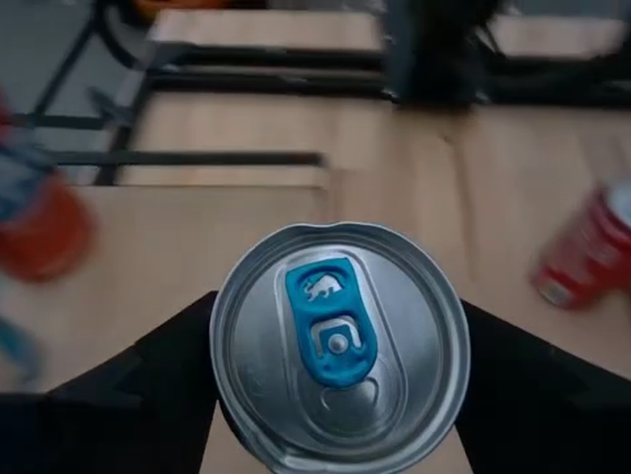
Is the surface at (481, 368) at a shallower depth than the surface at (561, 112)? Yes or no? yes
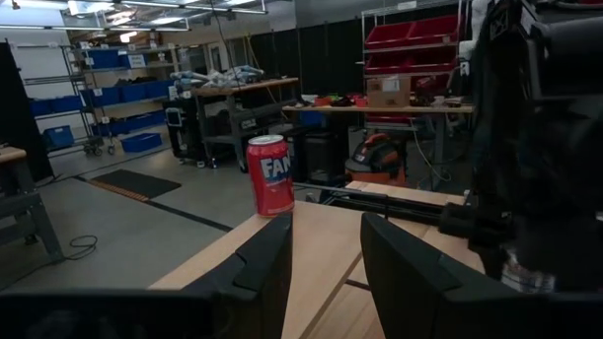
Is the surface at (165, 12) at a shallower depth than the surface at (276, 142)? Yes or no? no
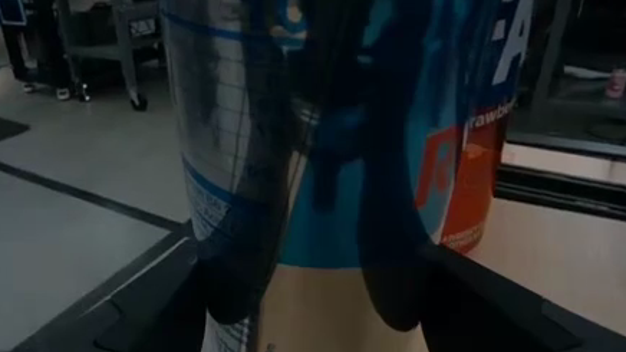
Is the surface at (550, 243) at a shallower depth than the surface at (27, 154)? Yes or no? yes
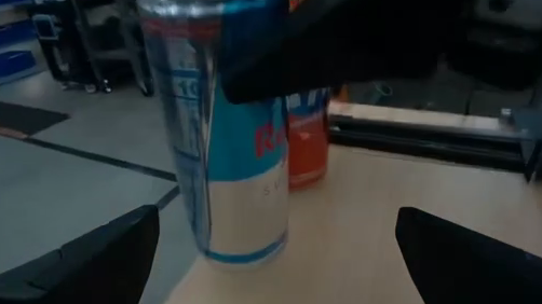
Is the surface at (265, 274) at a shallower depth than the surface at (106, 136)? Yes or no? yes
